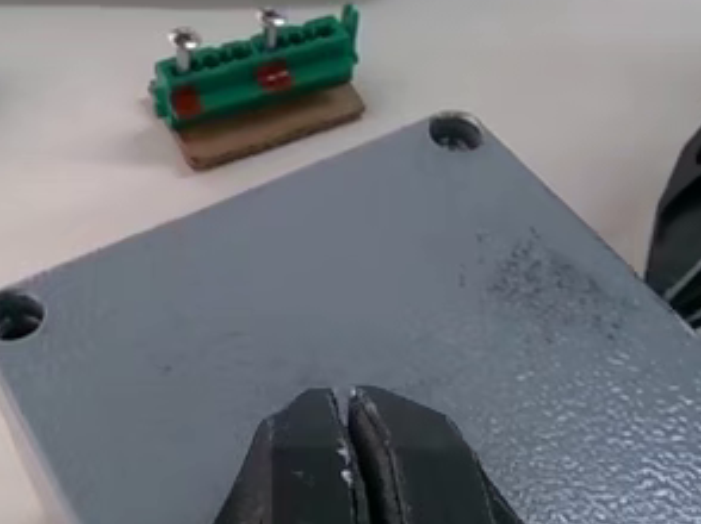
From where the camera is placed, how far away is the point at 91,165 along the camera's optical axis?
19.3 cm

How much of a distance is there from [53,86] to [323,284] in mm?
117

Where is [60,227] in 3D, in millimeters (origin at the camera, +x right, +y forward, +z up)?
(-57, 182, 7)

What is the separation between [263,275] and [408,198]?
0.079 ft

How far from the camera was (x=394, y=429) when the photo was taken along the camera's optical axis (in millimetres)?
88

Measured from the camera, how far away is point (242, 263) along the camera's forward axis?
11.9 cm

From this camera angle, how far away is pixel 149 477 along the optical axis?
9.7cm

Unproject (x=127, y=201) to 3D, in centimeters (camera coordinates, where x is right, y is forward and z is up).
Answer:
(-4.5, 18.8, 1.2)

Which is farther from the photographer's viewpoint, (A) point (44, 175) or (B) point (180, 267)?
(A) point (44, 175)

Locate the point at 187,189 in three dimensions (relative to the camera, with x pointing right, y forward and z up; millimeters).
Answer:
(-34, 192, 15)

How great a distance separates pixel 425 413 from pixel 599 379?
30 millimetres

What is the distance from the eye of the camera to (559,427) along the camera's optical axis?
0.108 m

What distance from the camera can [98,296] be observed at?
0.371 feet

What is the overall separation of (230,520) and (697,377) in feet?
0.210

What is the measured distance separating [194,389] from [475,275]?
3.9 centimetres

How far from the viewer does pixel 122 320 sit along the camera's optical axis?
0.364 ft

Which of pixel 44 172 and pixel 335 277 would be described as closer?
pixel 335 277

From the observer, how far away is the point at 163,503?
95 mm

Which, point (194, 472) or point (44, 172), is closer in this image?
point (194, 472)

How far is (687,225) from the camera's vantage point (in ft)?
0.495

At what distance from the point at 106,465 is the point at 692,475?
0.211 ft
